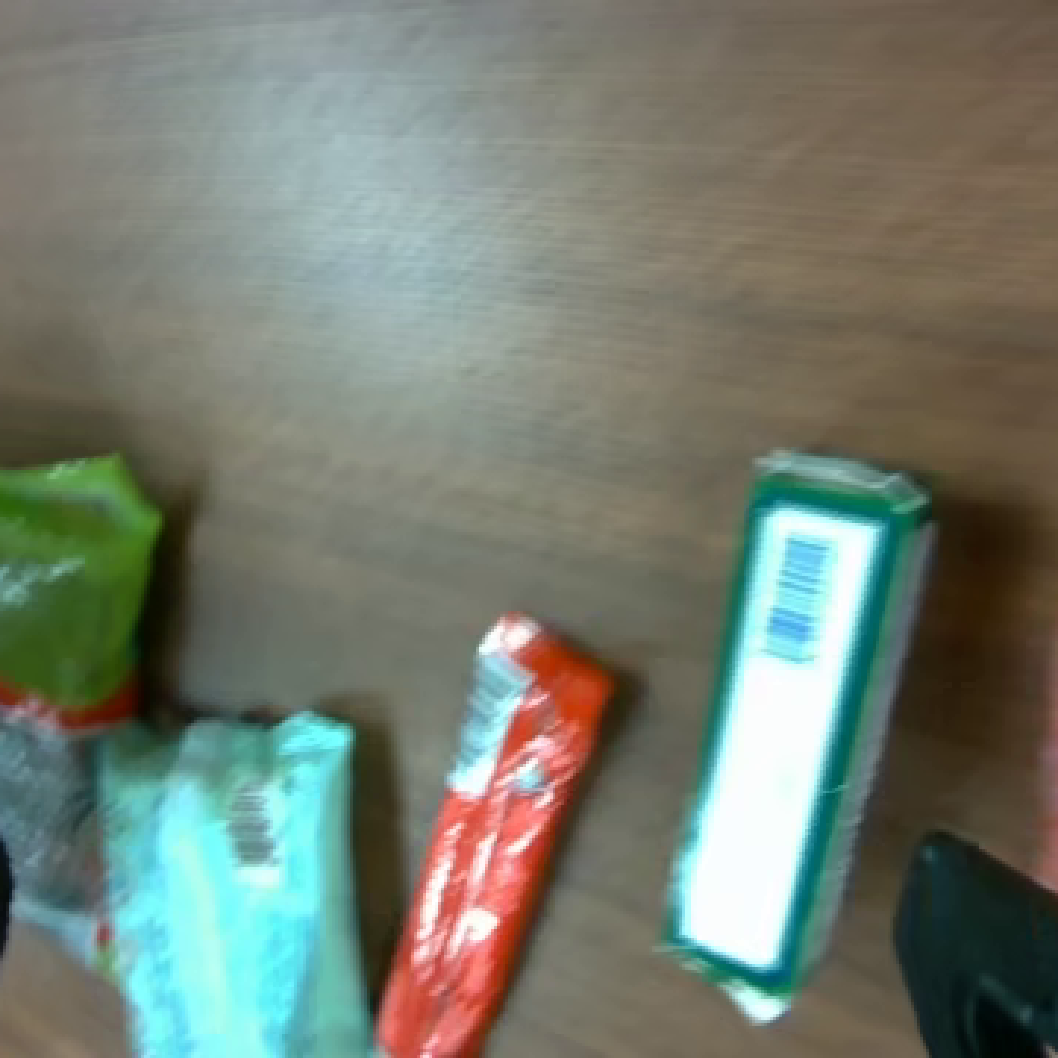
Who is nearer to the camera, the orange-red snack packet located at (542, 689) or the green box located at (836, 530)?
the green box
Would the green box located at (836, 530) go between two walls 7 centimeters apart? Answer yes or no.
yes
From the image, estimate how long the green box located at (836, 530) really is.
9.9 centimeters
